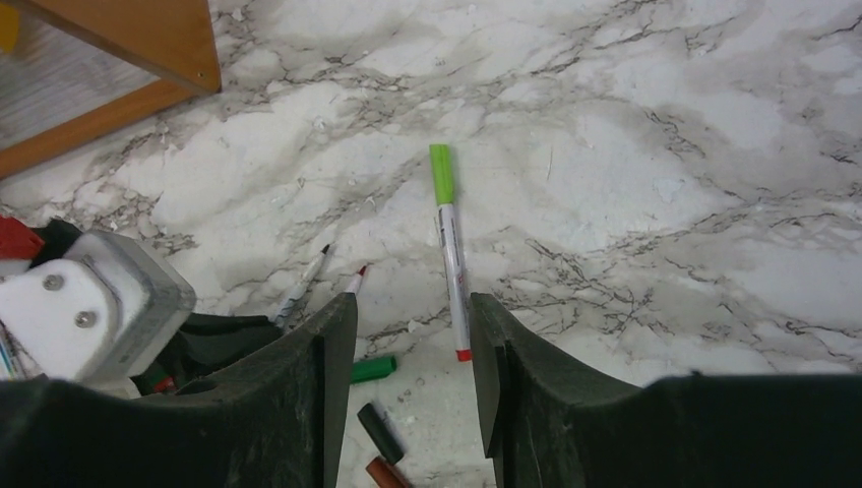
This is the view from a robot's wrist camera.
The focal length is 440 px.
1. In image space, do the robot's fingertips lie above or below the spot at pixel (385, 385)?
above
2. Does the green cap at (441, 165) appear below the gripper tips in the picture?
nope
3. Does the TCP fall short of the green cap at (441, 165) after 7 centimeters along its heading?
yep
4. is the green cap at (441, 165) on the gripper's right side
yep
